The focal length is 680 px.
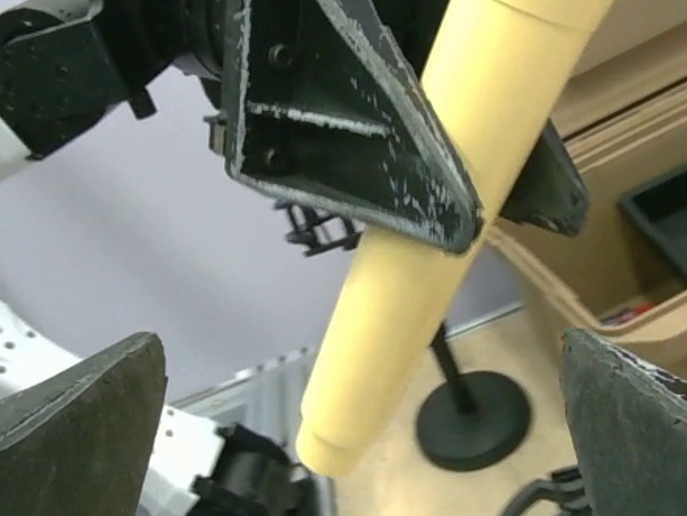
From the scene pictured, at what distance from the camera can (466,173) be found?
159 mm

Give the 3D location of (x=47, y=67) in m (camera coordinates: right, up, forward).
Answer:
(-0.123, 0.079, 0.284)

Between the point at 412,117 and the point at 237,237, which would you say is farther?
the point at 237,237

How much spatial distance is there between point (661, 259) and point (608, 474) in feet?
1.64

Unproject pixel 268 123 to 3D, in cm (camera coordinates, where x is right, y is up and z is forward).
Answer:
(-2.2, 3.9, 19.9)

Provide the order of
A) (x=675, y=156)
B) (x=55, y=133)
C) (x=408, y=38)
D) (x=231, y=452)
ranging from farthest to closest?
(x=675, y=156) > (x=231, y=452) > (x=55, y=133) > (x=408, y=38)

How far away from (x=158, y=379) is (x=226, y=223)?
0.59m

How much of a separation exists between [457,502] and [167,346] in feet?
1.31

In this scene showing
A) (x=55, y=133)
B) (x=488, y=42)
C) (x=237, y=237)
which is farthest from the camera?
(x=237, y=237)

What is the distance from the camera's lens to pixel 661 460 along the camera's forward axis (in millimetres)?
99

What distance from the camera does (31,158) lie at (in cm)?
32.1

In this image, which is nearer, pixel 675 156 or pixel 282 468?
pixel 282 468

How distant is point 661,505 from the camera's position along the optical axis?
99mm

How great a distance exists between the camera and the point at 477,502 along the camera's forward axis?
0.55 meters

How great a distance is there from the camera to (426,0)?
0.22m

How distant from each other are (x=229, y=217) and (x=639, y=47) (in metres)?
0.43

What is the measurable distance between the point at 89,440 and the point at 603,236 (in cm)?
57.0

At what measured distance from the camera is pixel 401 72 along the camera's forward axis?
166 mm

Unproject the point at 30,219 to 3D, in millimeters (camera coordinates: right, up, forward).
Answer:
(-324, 40, 709)

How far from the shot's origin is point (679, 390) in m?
0.11

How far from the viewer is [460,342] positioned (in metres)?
0.72

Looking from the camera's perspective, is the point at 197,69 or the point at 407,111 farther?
the point at 197,69

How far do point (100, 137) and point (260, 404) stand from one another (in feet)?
1.09
